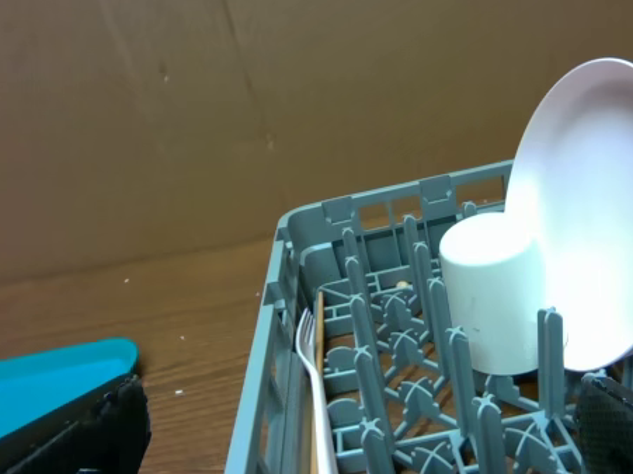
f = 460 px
Estimate the distance between the camera and the surface at (555,132).
315 mm.
Estimate the distance between the camera and the surface at (522,464).
242 mm.
Estimate the distance between the camera and the surface at (619,292).
244 mm.
